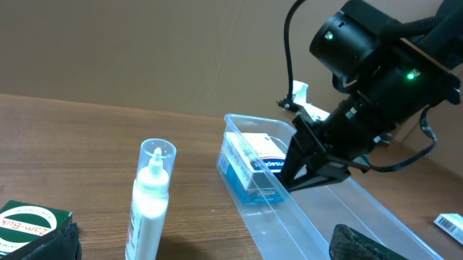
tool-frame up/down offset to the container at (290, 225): 4.8 in down
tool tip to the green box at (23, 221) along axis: 4.8 in
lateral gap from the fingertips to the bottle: 1.8 in to the left
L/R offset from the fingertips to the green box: 7.1 in to the left
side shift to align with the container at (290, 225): 3.5 in to the right
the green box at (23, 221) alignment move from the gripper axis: 7.1 in to the left, then 4.2 in down
